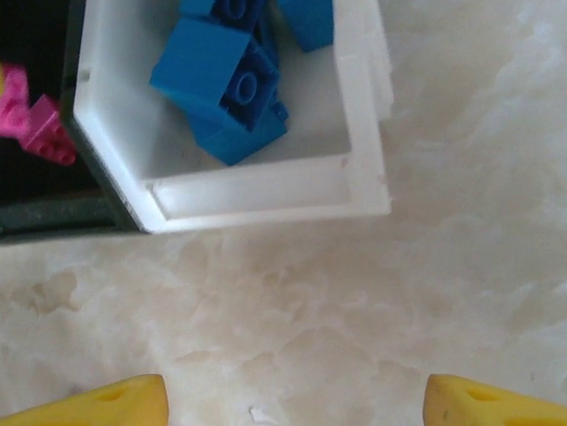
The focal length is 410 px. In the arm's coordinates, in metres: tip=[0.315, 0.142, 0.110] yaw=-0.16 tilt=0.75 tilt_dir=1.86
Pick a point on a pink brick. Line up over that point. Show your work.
Pink brick: at (5, 119)
Spot straight below the gripper: (379, 362)
Offset right in the image: about -0.153 m
Offset up in the image: about 0.111 m
Image right, in the arm's axes = (cos(yaw), sin(yaw)) = (cos(-0.16), sin(-0.16)) = (0.987, -0.159)
Image up, in the arm's axes = (-sin(yaw), cos(yaw)) = (0.159, 0.987)
Move = offset right * image right + offset up * image up = -0.153 * (0.987, -0.159) + 0.111 * (0.159, 0.987) = (-0.133, 0.134) m
New position = tip + move = (0.315, 0.142) + (-0.133, 0.134) = (0.182, 0.276) m
Length of the move = sqrt((-0.133)^2 + 0.134^2) = 0.189 m
Lined up before the move (within 0.02 m)? 0.189 >= 0.02, so no
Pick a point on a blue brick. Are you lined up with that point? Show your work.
Blue brick: at (213, 70)
Spot straight below the gripper: (379, 362)
Offset right in the image: about -0.047 m
Offset up in the image: about 0.114 m
Image right, in the arm's axes = (cos(yaw), sin(yaw)) = (cos(-0.16), sin(-0.16)) = (0.987, -0.159)
Image up, in the arm's axes = (-sin(yaw), cos(yaw)) = (0.159, 0.987)
Move = offset right * image right + offset up * image up = -0.047 * (0.987, -0.159) + 0.114 * (0.159, 0.987) = (-0.028, 0.120) m
New position = tip + move = (0.315, 0.142) + (-0.028, 0.120) = (0.287, 0.262) m
Length of the move = sqrt((-0.028)^2 + 0.120^2) = 0.123 m
Lined up (within 0.02 m)? 0.123 >= 0.02, so no
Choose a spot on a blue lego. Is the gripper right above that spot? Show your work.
Blue lego: at (306, 6)
Spot straight below the gripper: (379, 362)
Offset right in the image: about -0.019 m
Offset up in the image: about 0.160 m
Image right, in the arm's axes = (cos(yaw), sin(yaw)) = (cos(-0.16), sin(-0.16)) = (0.987, -0.159)
Image up, in the arm's axes = (-sin(yaw), cos(yaw)) = (0.159, 0.987)
Move = offset right * image right + offset up * image up = -0.019 * (0.987, -0.159) + 0.160 * (0.159, 0.987) = (0.007, 0.161) m
New position = tip + move = (0.315, 0.142) + (0.007, 0.161) = (0.322, 0.303) m
Length of the move = sqrt(0.007^2 + 0.161^2) = 0.161 m
Lined up (within 0.02 m)? 0.161 >= 0.02, so no
